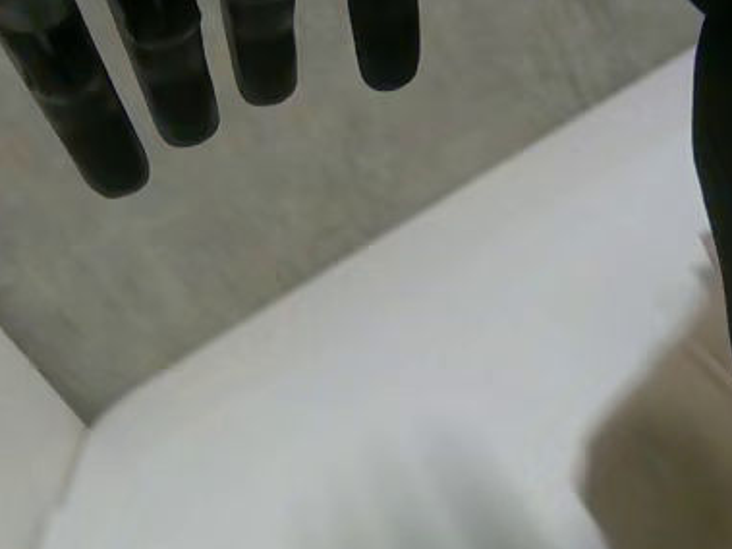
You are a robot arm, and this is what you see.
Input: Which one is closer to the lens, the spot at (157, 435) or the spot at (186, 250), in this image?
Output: spot at (157, 435)
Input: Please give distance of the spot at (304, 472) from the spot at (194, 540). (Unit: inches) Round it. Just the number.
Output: 3
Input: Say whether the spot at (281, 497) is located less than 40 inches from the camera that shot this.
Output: yes
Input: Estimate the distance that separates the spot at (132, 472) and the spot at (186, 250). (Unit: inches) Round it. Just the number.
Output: 9
